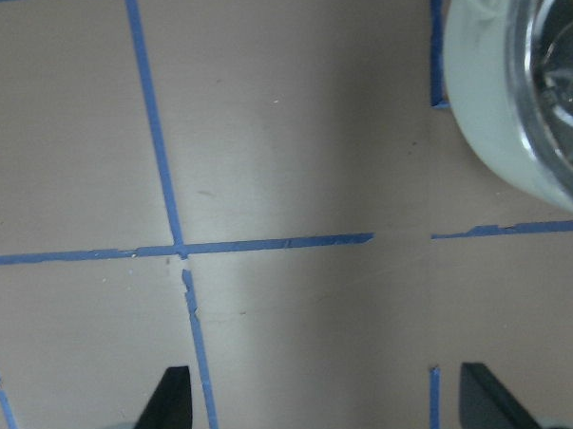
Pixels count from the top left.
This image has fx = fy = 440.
Question: How far away from the viewer does point (552, 344) sit?
1) 0.478 metres
2) 0.705 metres
3) 0.324 metres
Answer: 1

Question: How far away from the viewer does point (506, 230) sit?
1) 0.768 metres
2) 1.327 metres
3) 0.444 metres
Answer: 3

Question: How far away from the viewer does point (506, 172) sit?
1) 0.580 metres
2) 0.063 metres
3) 0.277 metres
4) 0.132 metres
Answer: 3

